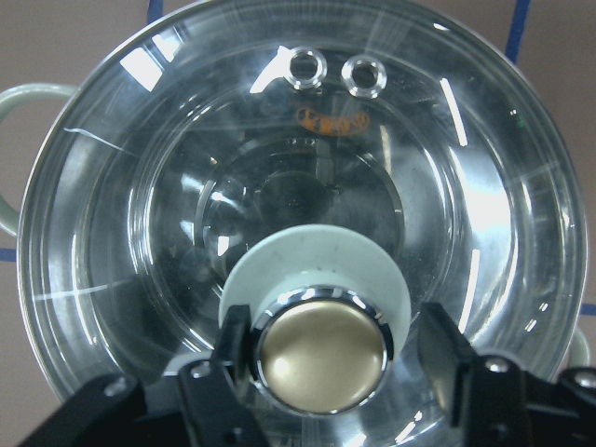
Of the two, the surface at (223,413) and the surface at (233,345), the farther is the surface at (233,345).
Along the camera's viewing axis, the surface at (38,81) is twenty-nine centimetres out.
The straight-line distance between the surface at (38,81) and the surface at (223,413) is twenty-nine centimetres.
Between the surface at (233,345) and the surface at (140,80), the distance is eleven centimetres.
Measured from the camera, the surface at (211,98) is twenty centimetres away.
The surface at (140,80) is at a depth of seventeen centimetres.
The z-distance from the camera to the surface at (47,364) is eighteen centimetres.
